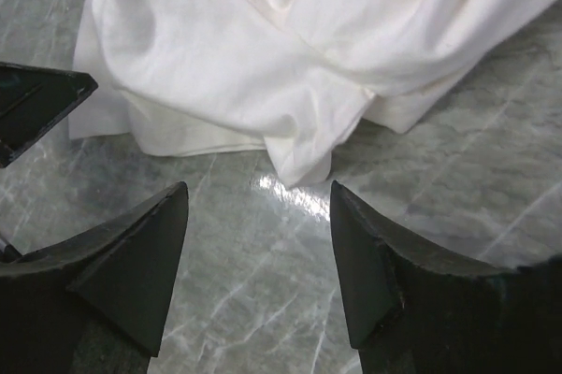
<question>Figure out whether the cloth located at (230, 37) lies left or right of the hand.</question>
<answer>Left</answer>
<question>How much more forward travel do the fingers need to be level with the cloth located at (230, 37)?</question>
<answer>9.7 cm</answer>
